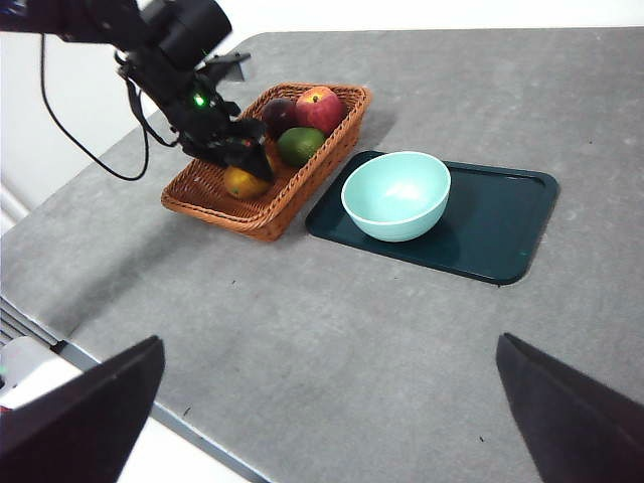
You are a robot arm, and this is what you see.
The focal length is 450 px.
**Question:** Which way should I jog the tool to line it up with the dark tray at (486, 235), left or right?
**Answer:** I'm going with right.

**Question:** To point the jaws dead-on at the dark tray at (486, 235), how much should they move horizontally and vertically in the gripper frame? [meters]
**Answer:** Move 0.167 m to the right and 0.100 m down.

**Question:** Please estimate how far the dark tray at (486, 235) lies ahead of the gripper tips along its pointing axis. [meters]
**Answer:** Still 0.351 m.

